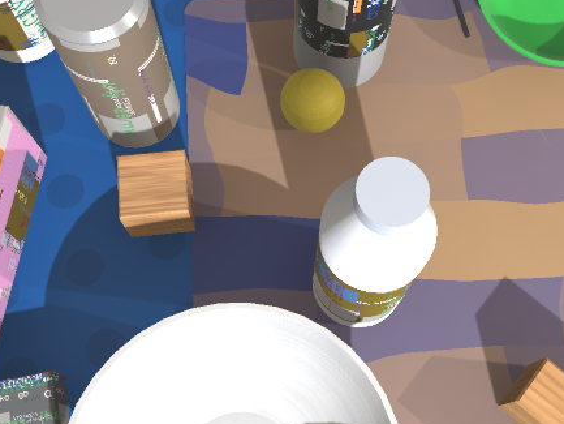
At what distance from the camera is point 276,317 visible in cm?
40.1

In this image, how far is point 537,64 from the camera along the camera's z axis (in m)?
0.512

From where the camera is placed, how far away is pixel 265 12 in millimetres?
524

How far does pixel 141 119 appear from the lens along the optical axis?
0.456 meters

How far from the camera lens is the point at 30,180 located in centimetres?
47.3

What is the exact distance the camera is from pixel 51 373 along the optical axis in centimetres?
42.7
